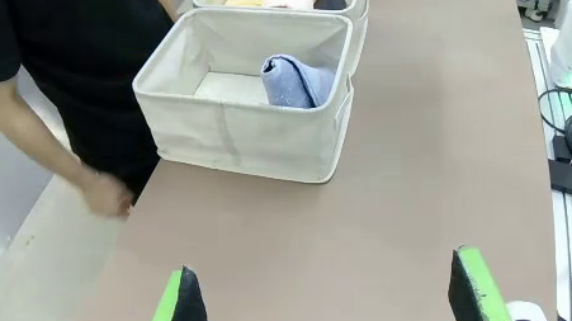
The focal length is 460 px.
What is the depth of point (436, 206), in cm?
59.9
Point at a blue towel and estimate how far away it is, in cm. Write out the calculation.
Pixel: (294, 79)
Opposite edges: (288, 107), (301, 63)
Size in pixels = √((301 - 288)² + (107 - 63)²) = 46 px
Physical size ≈ 5.8 cm
Depth = focal length × physical size / size in pixels = 460 × 5.8 / 46 = 58.0 cm
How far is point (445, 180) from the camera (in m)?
0.626
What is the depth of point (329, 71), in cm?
71.9
